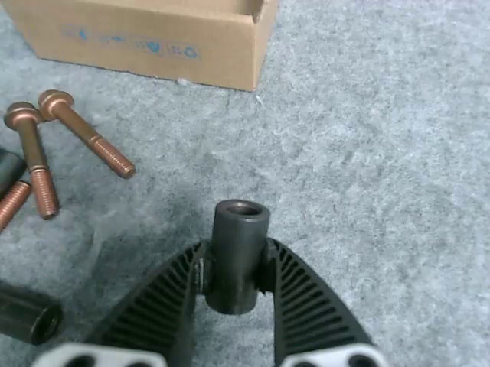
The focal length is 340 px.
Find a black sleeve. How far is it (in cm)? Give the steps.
Pixel: (238, 245)
Edges: (224, 313), (244, 200)
Size in the image = √((244 - 224)² + (313 - 200)²) = 115 px
True size ≈ 4.0 cm
Distance from the camera = focal length × true size / size in the image = 340 × 4.0 / 115 = 11.8 cm
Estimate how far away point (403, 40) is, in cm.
24.2
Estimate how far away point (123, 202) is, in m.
0.18
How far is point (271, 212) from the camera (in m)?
0.18
